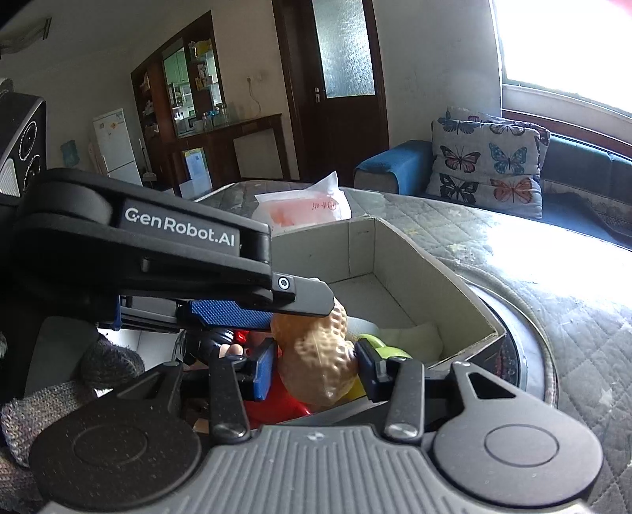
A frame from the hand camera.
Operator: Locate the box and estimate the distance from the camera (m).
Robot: x=431, y=285, 0.2 m
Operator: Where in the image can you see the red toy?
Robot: x=277, y=399
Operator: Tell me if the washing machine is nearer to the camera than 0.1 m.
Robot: I can't see the washing machine here.
